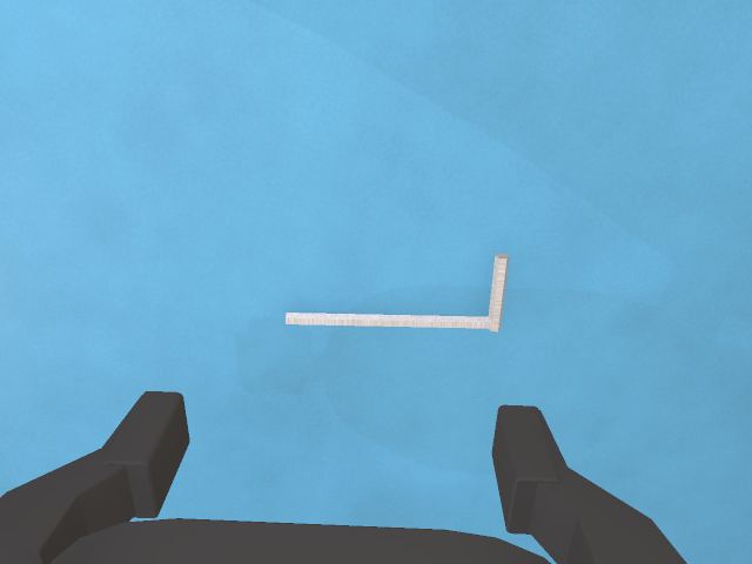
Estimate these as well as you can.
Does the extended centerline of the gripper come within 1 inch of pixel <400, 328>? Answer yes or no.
Yes.
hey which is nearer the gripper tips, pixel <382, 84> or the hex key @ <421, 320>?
hex key @ <421, 320>
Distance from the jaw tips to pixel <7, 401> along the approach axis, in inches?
1.8
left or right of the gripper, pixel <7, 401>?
left
